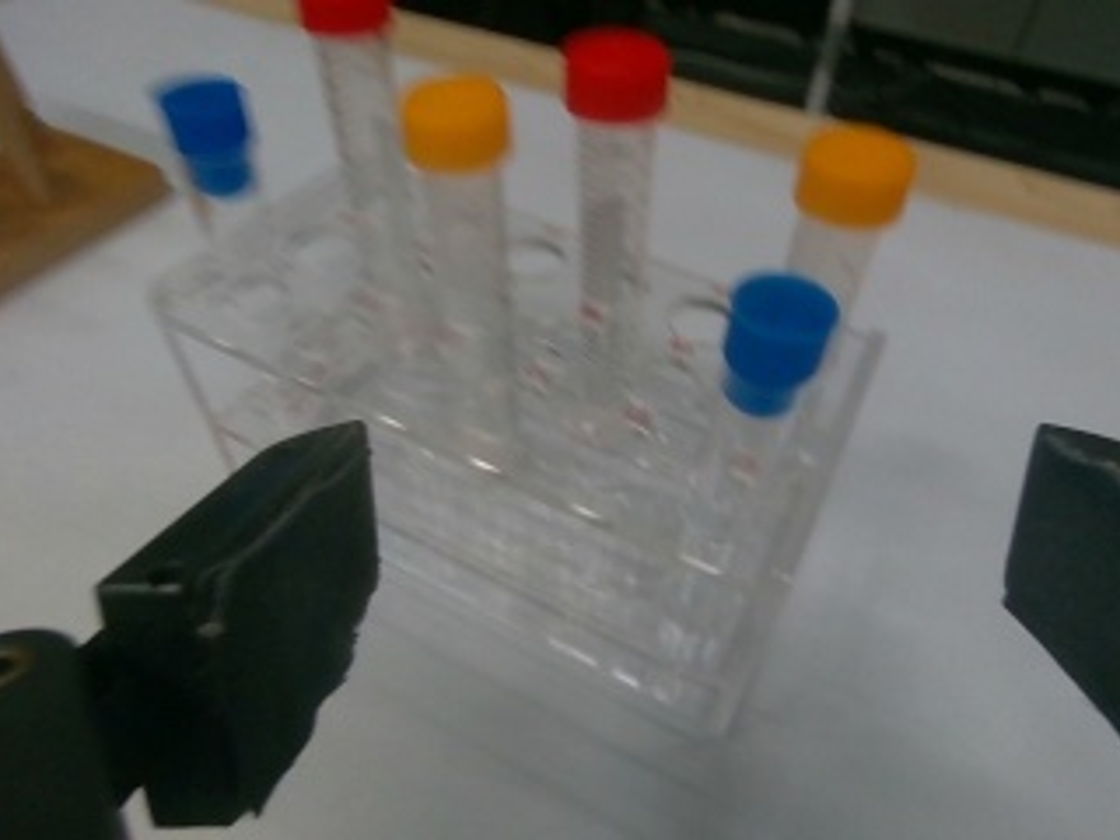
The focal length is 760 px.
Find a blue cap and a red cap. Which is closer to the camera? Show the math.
Blue cap: at (782, 306), depth ≈ 11.3 cm
Red cap: at (617, 61), depth ≈ 14.3 cm
Compare the depths: 11.3 < 14.3
Answer: blue cap
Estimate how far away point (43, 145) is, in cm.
30.7
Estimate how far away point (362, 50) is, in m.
0.17
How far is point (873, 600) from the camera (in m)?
0.21
